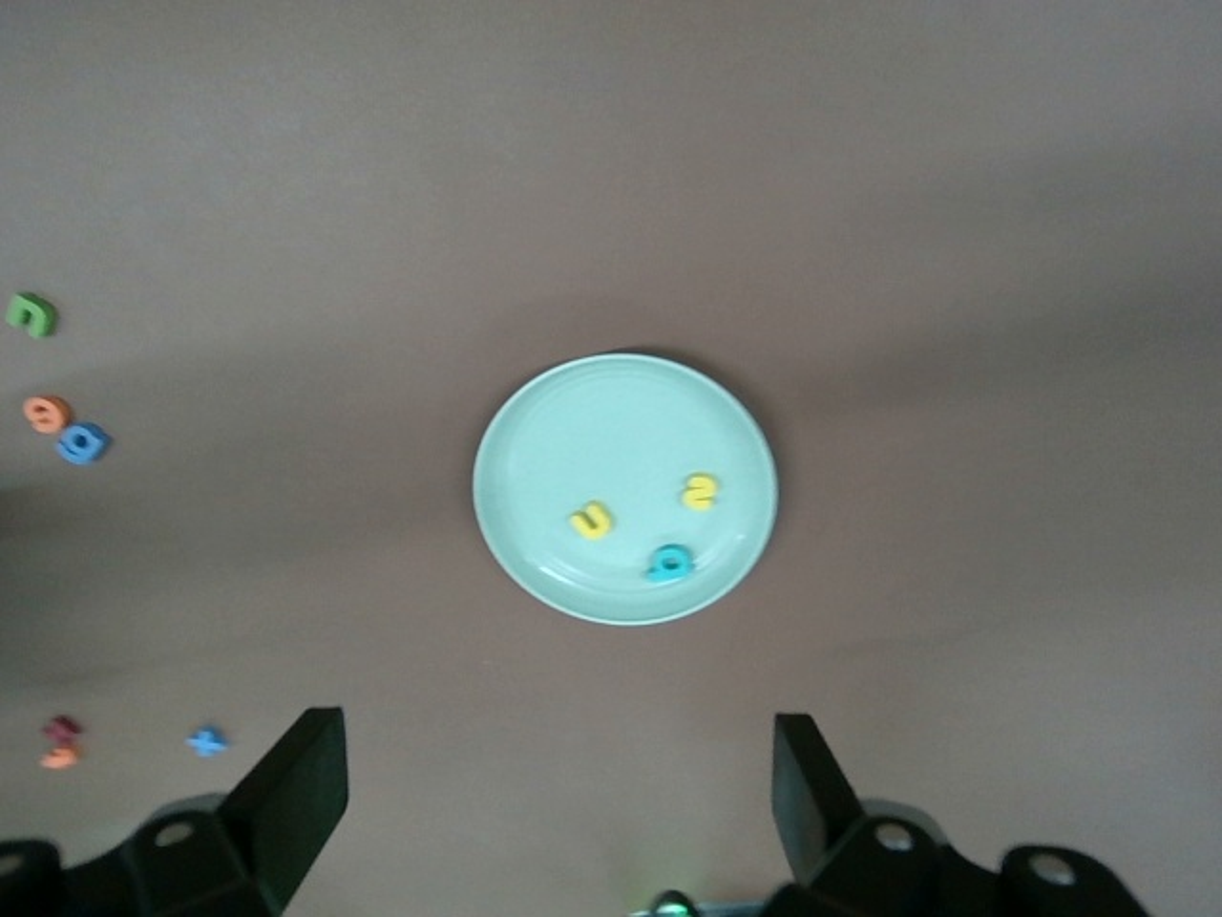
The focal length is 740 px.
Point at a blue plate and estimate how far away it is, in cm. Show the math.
Location: (625, 476)
Edges: (474, 489), (776, 489)
Size in pixels = 776 - 474 = 302 px
Actual size ≈ 19.8 cm
Depth = focal length * actual size / size in pixels = 740 * 19.8 / 302 = 48.5 cm
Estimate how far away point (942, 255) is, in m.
0.433
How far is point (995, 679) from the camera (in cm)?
54.8
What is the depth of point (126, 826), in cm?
68.9
